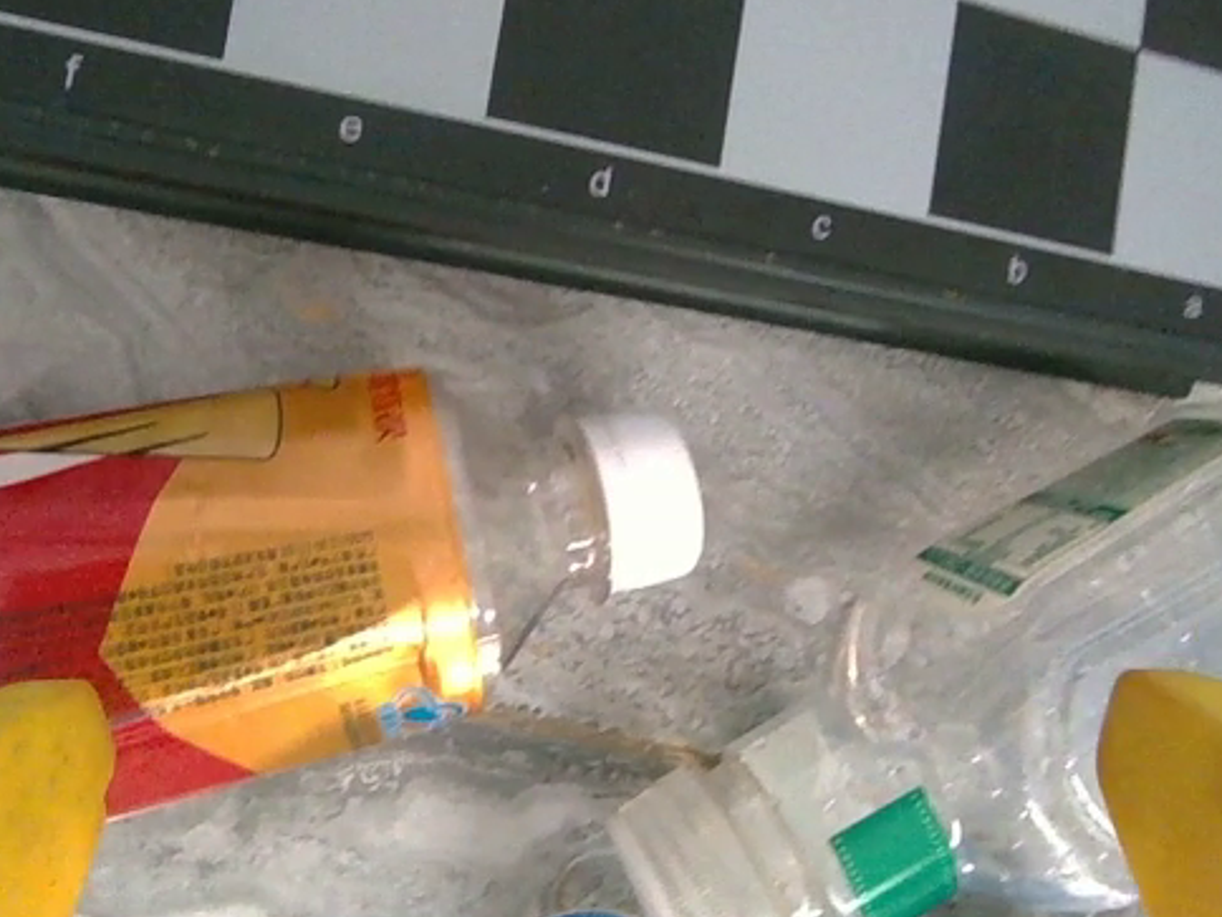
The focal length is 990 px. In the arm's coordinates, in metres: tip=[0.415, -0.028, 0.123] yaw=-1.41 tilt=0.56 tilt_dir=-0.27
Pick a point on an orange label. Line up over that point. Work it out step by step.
Orange label: pixel (289, 625)
Where the gripper would land: (511, 624)
Offset right in the image ~ -0.031 m
Offset up in the image ~ 0.002 m
Image right, in the arm's axes = (cos(yaw), sin(yaw)) = (cos(-1.41), sin(-1.41)) = (0.160, -0.987)
Image up, in the arm's axes = (-sin(yaw), cos(yaw)) = (0.987, 0.160)
Move = offset right * image right + offset up * image up = -0.031 * (0.160, -0.987) + 0.002 * (0.987, 0.160) = (-0.003, 0.031) m
Goal = tip + move = (0.415, -0.028) + (-0.003, 0.031) = (0.412, 0.003) m
Length of the move = sqrt((-0.003)**2 + 0.031**2) = 0.031 m
Lined up already (within 0.02 m)? 0.031 >= 0.02, so no
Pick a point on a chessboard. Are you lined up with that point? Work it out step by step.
Chessboard: pixel (990, 31)
Where the gripper would land: (511, 624)
Offset right in the image ~ 0.088 m
Offset up in the image ~ 0.098 m
Image right, in the arm's axes = (cos(yaw), sin(yaw)) = (cos(-1.41), sin(-1.41)) = (0.160, -0.987)
Image up, in the arm's axes = (-sin(yaw), cos(yaw)) = (0.987, 0.160)
Move = offset right * image right + offset up * image up = 0.088 * (0.160, -0.987) + 0.098 * (0.987, 0.160) = (0.111, -0.071) m
Goal = tip + move = (0.415, -0.028) + (0.111, -0.071) = (0.526, -0.099) m
Length of the move = sqrt(0.111**2 + (-0.071)**2) = 0.132 m
Lined up (within 0.02 m)? 0.132 >= 0.02, so no
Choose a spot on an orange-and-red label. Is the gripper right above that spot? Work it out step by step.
Orange-and-red label: pixel (238, 559)
Where the gripper would land: (511, 624)
Offset right in the image ~ -0.037 m
Offset up in the image ~ 0.011 m
Image right, in the arm's axes = (cos(yaw), sin(yaw)) = (cos(-1.41), sin(-1.41)) = (0.160, -0.987)
Image up, in the arm's axes = (-sin(yaw), cos(yaw)) = (0.987, 0.160)
Move = offset right * image right + offset up * image up = -0.037 * (0.160, -0.987) + 0.011 * (0.987, 0.160) = (0.005, 0.038) m
Goal = tip + move = (0.415, -0.028) + (0.005, 0.038) = (0.420, 0.010) m
Length of the move = sqrt(0.005**2 + 0.038**2) = 0.038 m
Lined up (within 0.02 m)? 0.038 >= 0.02, so no
